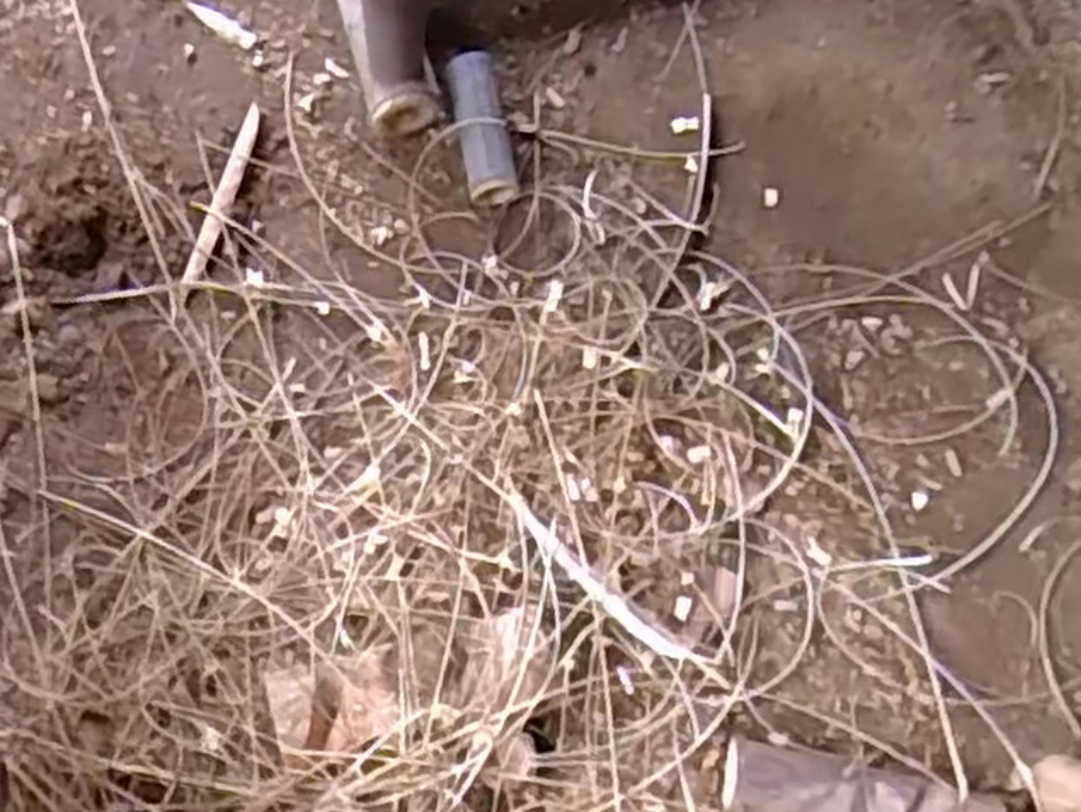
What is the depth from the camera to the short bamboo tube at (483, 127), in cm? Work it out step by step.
Edge pixels: (467, 50), (498, 204)
Real size across the view ≈ 18.8 cm
Size in pixels = √((498 - 467)² + (204 - 50)²) = 157 px
Focal length ≈ 1110 px
Depth = focal length · real size / size in pixels = 1110 · 18.8 / 157 = 132.9 cm
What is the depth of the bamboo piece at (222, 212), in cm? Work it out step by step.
Edge pixels: (255, 102), (184, 301)
Real size across the view ≈ 25.3 cm
Size in pixels = √((255 - 184)² + (301 - 102)²) = 211 px
Depth = focal length · real size / size in pixels = 1110 · 25.3 / 211 = 133.1 cm
